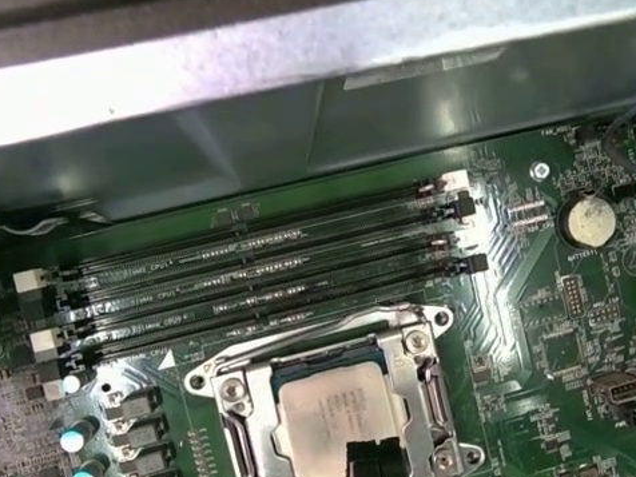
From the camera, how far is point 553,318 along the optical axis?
0.670 ft

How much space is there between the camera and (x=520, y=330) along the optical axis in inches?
8.00

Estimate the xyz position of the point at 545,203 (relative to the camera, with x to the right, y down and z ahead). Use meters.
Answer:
(0.090, -0.014, 0.205)

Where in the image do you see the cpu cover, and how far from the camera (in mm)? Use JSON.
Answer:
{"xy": [421, 390], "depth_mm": 193}

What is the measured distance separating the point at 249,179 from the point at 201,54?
0.415 feet

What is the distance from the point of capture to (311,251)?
19.7 cm

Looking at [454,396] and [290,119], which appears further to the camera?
[454,396]

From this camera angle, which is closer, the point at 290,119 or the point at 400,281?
the point at 290,119

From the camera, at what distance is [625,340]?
0.206 meters

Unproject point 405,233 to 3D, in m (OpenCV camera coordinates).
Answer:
(0.033, -0.002, 0.198)

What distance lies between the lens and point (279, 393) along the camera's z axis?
0.621 feet

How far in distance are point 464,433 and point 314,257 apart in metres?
0.090

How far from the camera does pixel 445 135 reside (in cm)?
17.5

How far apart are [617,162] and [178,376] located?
7.36 inches

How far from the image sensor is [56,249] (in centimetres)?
19.2

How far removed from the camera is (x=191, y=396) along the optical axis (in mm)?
195

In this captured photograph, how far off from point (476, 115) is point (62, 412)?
17.4 cm
